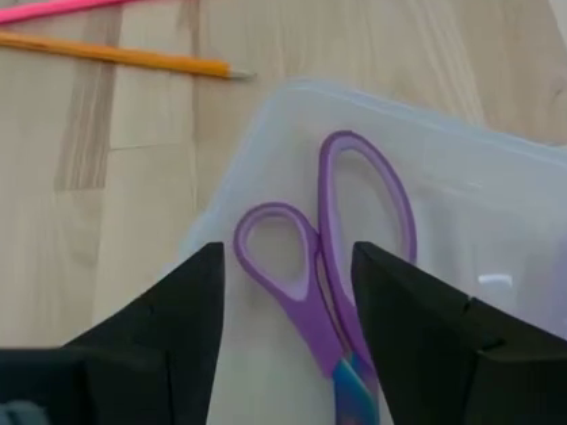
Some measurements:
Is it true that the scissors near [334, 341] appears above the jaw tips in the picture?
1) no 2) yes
1) no

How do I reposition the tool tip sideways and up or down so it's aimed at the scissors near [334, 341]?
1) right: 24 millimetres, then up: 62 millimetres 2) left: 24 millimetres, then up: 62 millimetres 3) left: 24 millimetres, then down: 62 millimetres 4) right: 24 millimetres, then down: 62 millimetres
4) right: 24 millimetres, then down: 62 millimetres

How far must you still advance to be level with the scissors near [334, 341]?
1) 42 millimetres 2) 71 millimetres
1) 42 millimetres

